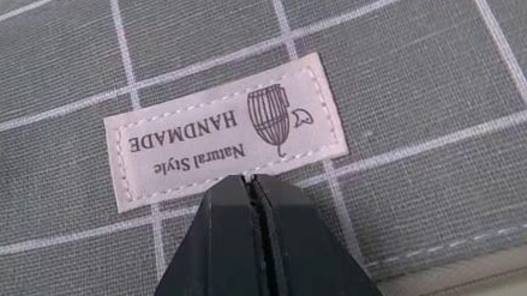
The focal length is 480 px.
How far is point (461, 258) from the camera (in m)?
0.083
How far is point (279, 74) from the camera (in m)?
0.108
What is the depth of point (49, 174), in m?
0.117
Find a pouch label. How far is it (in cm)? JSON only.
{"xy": [226, 131], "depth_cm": 10.8}
